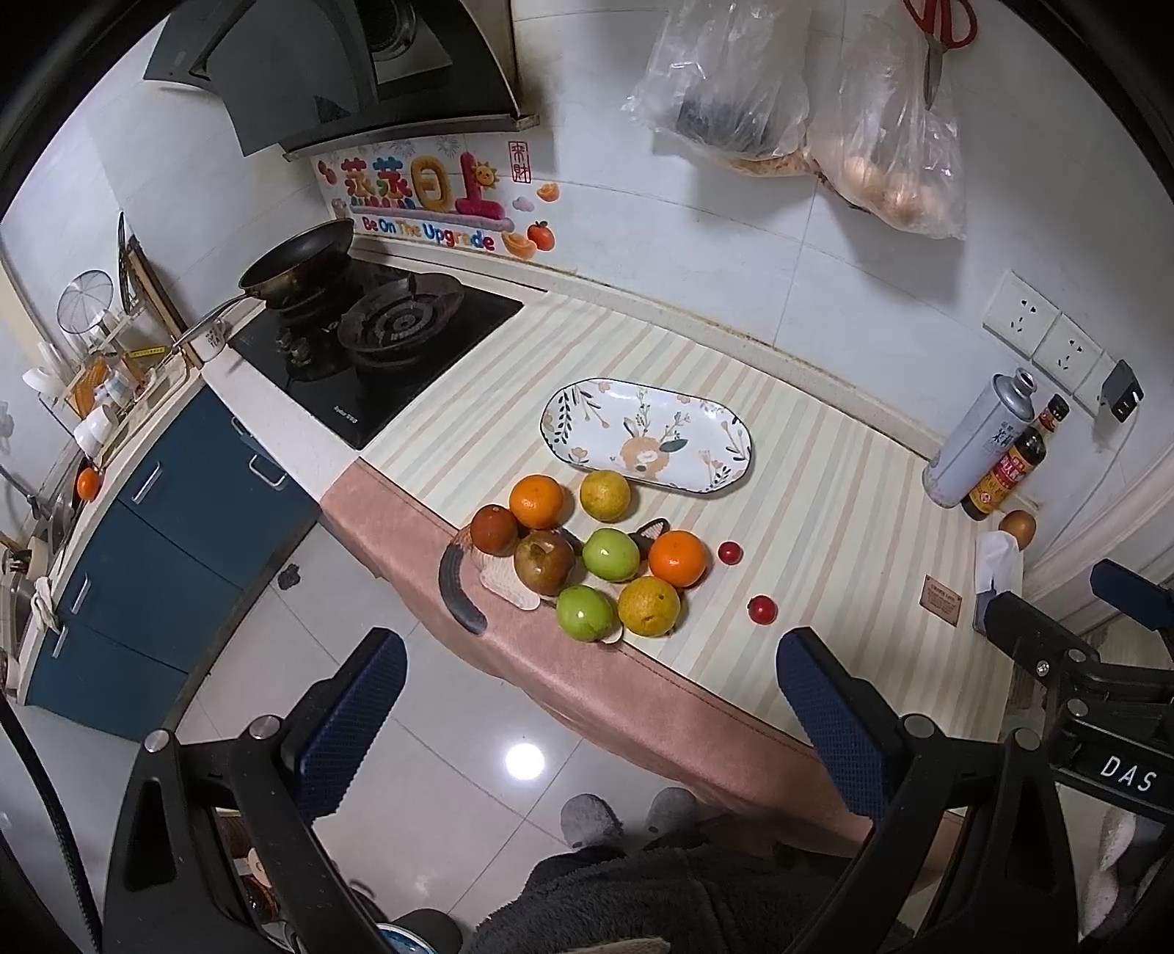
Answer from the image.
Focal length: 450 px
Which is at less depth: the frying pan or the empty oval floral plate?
empty oval floral plate
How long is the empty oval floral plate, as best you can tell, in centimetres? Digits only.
28.5
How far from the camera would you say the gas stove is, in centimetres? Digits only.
72.5
